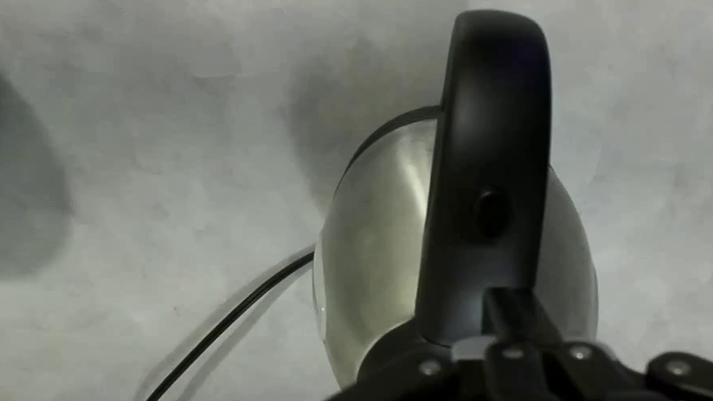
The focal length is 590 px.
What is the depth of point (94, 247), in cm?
46.5
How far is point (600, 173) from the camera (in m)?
0.42
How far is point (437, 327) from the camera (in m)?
0.21
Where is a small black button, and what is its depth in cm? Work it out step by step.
Location: (494, 213)
Edge pixels: (489, 190), (495, 237)
Size in the image = √((495 - 489)² + (237 - 190)²) = 47 px
Actual size ≈ 1.6 cm
Depth = focal length × actual size / size in the image = 590 × 1.6 / 47 = 20.1 cm
